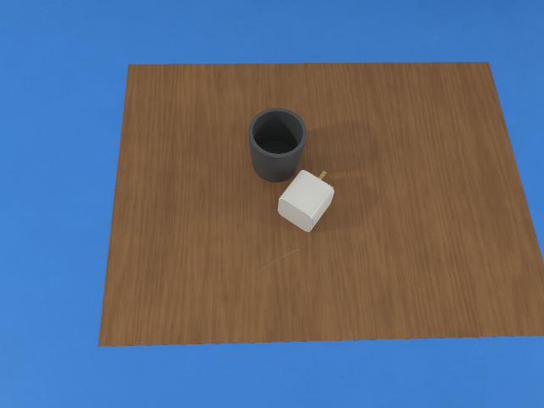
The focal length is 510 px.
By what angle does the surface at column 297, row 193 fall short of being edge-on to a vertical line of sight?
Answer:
90°
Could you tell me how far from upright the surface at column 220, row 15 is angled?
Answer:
90°
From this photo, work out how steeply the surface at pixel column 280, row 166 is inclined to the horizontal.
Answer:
87°
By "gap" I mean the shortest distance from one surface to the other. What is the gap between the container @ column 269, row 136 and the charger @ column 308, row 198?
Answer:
0.010 m
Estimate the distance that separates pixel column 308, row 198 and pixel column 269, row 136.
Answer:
0.096 m
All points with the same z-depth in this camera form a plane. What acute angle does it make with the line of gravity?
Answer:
65°
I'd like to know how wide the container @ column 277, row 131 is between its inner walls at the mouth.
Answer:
0.050 m
